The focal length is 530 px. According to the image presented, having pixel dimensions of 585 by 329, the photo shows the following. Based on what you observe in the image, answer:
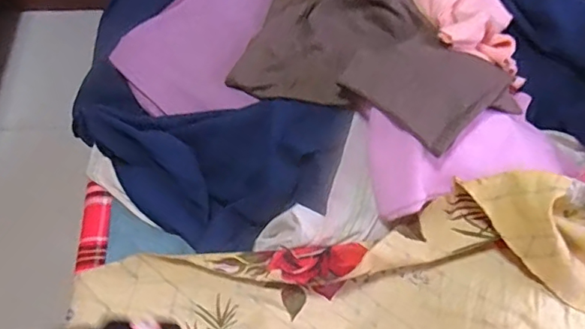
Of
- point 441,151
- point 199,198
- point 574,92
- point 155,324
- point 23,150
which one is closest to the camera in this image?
point 155,324

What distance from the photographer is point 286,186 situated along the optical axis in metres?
0.662

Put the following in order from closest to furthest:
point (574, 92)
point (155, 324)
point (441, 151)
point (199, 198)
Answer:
point (155, 324) → point (441, 151) → point (199, 198) → point (574, 92)

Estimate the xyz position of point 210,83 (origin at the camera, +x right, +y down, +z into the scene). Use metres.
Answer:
(-0.117, -0.115, 0.758)

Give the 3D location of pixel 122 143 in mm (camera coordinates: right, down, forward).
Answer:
(-230, -28, 712)

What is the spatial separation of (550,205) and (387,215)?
0.555ft

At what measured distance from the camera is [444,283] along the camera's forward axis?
0.644 m

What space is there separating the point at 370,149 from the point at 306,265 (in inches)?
6.24

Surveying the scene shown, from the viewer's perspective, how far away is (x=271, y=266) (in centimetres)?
63.4

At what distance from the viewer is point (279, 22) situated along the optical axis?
760 millimetres

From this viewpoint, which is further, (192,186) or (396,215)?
(192,186)

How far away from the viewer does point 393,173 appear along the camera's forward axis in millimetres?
628

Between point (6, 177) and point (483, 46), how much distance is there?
4.415 feet

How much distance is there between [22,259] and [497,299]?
1.444m

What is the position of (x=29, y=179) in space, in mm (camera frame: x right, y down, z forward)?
(-777, 45, 1544)

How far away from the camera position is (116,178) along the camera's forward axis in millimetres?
726

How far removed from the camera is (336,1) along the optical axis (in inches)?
29.44

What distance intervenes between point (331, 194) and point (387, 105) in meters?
0.124

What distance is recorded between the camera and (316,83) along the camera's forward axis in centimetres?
69.9

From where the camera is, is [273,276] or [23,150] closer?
[273,276]

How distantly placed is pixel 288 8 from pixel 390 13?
14.6 centimetres

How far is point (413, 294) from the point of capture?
2.123 ft

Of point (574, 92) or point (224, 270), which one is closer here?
point (224, 270)
